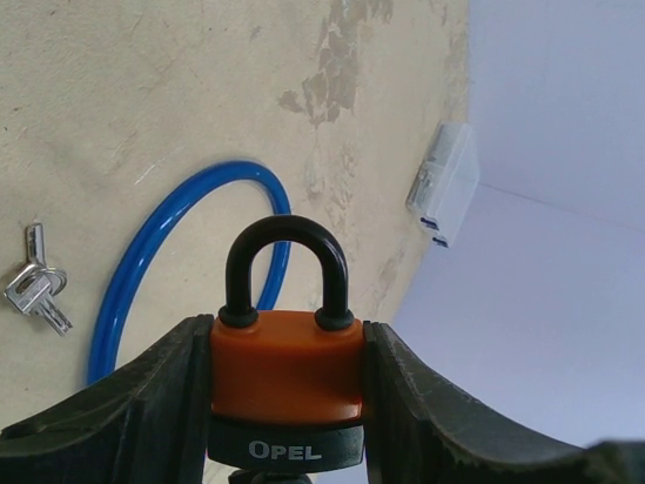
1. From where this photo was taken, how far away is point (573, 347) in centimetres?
80.5 centimeters.
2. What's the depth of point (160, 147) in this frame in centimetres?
26.0 centimeters.
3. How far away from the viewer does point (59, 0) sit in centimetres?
18.9 centimeters.
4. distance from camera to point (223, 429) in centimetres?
13.8 centimeters.
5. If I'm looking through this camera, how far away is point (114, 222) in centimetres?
25.0 centimeters.
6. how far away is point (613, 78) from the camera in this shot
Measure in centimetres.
62.1 centimeters.
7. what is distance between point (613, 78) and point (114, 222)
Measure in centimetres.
62.0 centimeters.
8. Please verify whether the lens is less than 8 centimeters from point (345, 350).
No.
